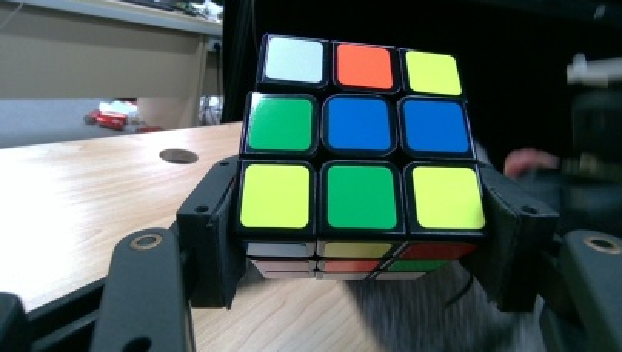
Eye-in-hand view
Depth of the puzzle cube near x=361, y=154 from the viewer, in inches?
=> 3.4 inches or so.
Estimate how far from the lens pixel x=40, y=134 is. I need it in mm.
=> About 1631 millimetres from the camera.
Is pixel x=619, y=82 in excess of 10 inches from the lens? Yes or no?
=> no
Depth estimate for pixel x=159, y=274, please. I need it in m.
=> Around 0.061 metres.
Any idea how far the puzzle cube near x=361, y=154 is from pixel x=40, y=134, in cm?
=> Looks like 205.0 centimetres.
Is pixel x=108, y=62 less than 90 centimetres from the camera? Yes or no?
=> no
